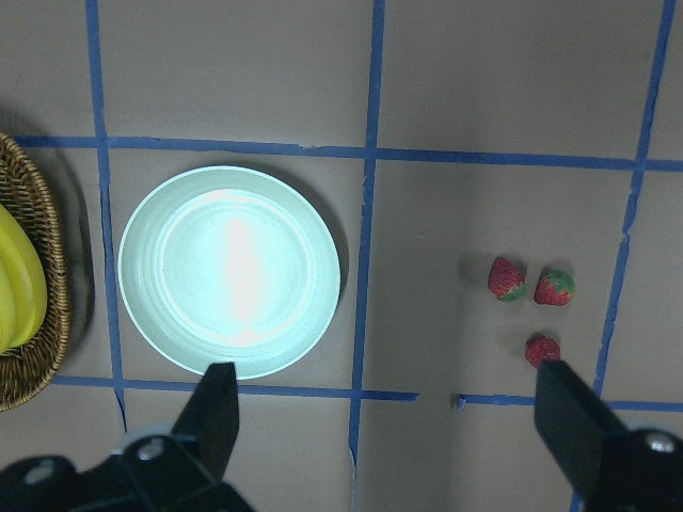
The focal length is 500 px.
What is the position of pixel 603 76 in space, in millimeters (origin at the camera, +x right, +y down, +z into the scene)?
(214, -151, 421)

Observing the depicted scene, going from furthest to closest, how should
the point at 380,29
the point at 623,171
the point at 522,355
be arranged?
the point at 522,355, the point at 623,171, the point at 380,29

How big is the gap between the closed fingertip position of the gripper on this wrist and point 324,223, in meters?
0.281

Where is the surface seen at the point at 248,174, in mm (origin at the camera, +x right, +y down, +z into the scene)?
(-87, -68, 427)

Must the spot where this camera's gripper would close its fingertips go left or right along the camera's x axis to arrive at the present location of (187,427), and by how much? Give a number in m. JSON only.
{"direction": "left", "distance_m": 0.047}

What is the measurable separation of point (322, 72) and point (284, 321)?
22.6 cm

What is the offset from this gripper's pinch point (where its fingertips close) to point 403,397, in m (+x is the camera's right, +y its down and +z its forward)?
(0.042, 0.105, 0.339)

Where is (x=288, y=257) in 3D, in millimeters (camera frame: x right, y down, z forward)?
(-56, 3, 456)

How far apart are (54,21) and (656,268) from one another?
574 millimetres

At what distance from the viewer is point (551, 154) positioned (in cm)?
43.8

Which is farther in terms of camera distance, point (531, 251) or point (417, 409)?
point (417, 409)

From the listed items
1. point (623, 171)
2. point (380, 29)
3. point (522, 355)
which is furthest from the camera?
point (522, 355)

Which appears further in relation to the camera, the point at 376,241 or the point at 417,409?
the point at 417,409

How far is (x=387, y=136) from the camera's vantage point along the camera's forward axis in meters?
0.435

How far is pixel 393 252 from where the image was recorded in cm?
46.1

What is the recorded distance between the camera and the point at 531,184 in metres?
0.445

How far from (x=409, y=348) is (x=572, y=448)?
367mm

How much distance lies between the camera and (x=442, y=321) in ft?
1.568

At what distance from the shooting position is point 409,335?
482mm

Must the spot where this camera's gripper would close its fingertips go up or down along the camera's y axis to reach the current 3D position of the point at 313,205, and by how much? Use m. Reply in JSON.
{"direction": "up", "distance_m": 0.083}

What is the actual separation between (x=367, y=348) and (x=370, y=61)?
0.861 ft

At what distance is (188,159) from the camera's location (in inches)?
17.40

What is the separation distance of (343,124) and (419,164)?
0.076 m

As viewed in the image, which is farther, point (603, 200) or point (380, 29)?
point (603, 200)

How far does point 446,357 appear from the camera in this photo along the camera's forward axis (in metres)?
0.487

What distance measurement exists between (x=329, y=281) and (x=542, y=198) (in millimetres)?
206

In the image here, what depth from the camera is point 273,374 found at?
0.494 m
